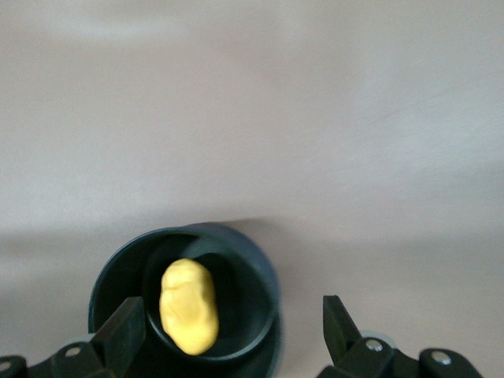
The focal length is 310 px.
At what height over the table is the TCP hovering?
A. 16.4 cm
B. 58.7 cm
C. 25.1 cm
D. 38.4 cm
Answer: A.
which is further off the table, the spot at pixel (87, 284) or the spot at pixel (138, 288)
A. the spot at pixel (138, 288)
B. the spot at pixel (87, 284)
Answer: A.
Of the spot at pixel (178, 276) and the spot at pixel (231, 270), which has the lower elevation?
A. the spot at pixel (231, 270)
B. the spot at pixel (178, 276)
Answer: A.
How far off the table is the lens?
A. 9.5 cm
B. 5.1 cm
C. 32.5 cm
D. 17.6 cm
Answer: C.
